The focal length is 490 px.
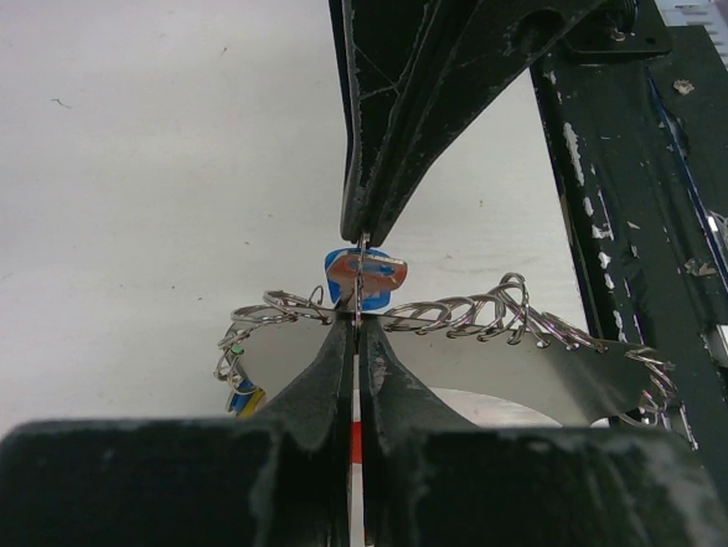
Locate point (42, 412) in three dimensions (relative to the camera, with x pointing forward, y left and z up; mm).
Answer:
(219, 147, -63)

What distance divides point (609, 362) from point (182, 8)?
36.5 centimetres

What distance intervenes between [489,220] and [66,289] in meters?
0.225

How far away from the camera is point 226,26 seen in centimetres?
33.9

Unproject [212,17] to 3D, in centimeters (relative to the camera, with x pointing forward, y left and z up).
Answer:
(34.5, 10.9, 18.5)

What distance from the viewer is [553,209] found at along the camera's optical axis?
0.868ft

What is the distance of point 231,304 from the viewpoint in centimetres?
24.2

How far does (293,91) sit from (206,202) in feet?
0.316

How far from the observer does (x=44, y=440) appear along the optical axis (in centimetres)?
3.3

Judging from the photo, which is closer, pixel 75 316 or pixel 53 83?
pixel 75 316

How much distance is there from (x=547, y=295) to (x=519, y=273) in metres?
0.018

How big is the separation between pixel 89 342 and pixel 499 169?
235 millimetres

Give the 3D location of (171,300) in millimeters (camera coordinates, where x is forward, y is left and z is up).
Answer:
(244, 97, -14)

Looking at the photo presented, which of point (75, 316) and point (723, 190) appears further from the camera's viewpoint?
point (723, 190)

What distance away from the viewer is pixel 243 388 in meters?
0.168

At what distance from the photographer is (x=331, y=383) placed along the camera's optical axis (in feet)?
0.308

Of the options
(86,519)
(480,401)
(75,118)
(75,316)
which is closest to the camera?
(86,519)

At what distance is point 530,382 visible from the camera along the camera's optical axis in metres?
0.164

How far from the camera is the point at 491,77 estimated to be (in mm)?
88

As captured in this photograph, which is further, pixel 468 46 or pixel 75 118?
pixel 75 118

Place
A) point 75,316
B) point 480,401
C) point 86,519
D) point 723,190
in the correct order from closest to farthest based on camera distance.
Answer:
point 86,519 → point 480,401 → point 75,316 → point 723,190

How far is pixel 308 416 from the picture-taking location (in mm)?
78
